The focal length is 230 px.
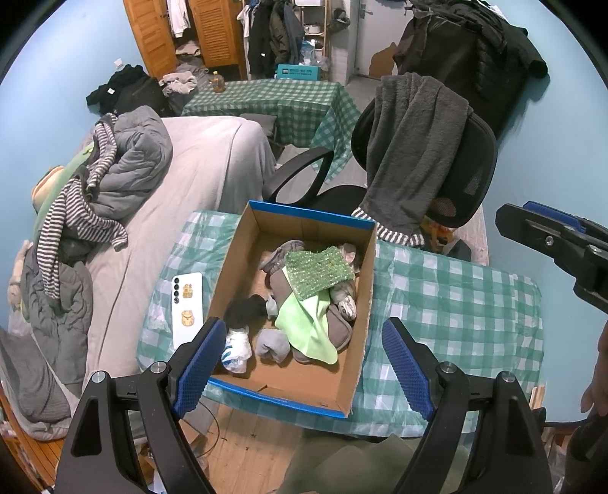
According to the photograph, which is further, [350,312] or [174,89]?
[174,89]

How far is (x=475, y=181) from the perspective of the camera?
47.9 centimetres

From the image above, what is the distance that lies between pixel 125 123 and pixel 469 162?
4.857 ft

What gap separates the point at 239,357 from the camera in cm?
34.8

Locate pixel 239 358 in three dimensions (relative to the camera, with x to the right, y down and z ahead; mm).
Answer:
(-105, 169, 348)

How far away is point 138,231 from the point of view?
2.677 ft

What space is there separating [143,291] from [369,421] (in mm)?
832

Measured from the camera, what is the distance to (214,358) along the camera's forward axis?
10.2cm

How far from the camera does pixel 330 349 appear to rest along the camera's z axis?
353mm

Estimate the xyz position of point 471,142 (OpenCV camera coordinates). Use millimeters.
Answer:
(457, -306, 451)

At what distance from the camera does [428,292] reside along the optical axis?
42.8 centimetres

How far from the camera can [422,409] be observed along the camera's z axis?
66mm

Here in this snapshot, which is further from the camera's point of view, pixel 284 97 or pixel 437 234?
pixel 284 97

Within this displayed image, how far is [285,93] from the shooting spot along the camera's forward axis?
134.3cm

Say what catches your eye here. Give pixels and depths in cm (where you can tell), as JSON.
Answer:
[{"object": "sparkly green mat", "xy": [317, 272], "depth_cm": 38.4}, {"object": "checked tablecloth", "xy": [456, 304], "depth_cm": 41.3}, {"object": "phone", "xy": [186, 304], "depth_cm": 42.8}, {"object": "open cardboard box", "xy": [344, 395]}, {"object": "lime cloth", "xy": [307, 323], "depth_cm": 36.9}]

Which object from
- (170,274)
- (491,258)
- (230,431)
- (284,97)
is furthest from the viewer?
(284,97)

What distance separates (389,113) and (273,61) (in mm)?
1697

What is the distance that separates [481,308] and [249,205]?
0.54 m
